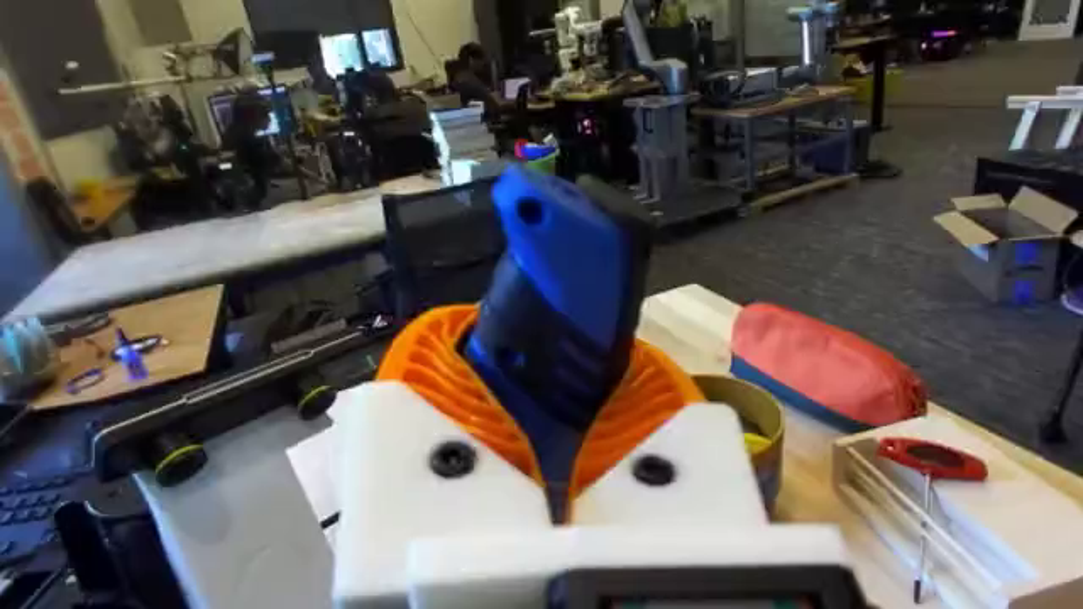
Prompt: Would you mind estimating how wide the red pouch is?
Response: 10.1 cm

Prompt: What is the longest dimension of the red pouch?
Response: 22.5 cm

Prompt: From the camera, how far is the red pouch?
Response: 65.1 cm

